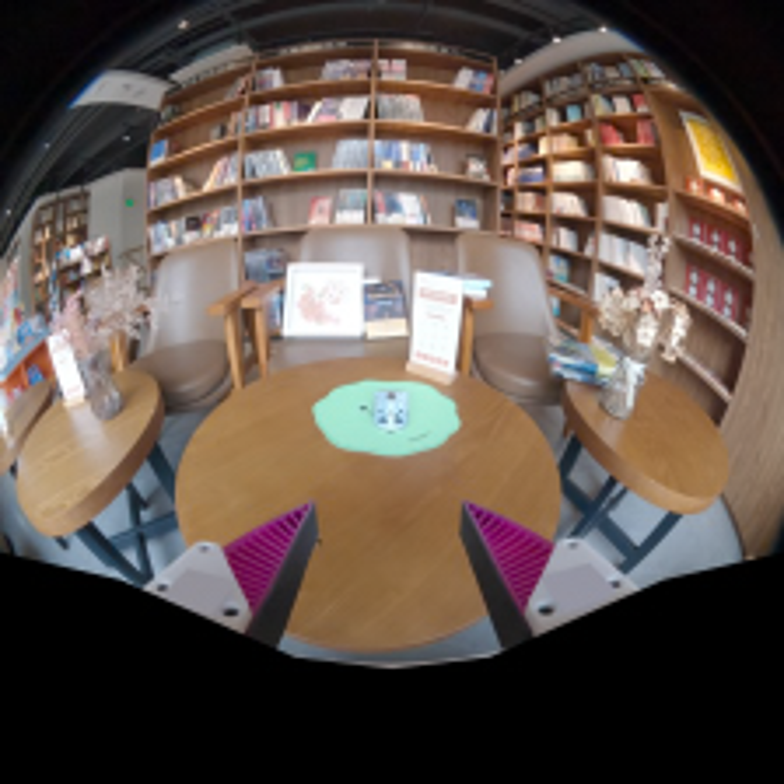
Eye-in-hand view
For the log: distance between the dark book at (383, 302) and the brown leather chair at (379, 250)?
Roughly 23.5 cm
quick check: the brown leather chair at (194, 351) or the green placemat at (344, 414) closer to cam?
The green placemat
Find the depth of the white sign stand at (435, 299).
Roughly 57.6 cm
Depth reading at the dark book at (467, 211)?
Roughly 189.1 cm
